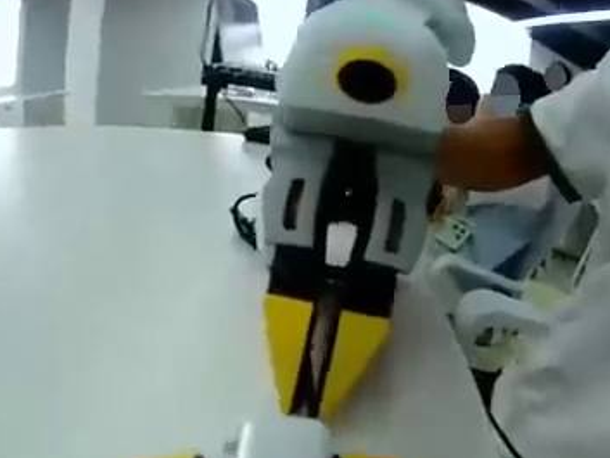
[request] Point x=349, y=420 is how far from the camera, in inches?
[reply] 5.9in
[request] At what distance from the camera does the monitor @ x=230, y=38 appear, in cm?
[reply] 82.2cm
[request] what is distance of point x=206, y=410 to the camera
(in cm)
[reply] 14.0cm
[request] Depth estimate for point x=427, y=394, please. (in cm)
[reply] 17.3cm
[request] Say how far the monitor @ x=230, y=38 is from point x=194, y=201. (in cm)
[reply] 64.6cm
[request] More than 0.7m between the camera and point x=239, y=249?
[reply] no
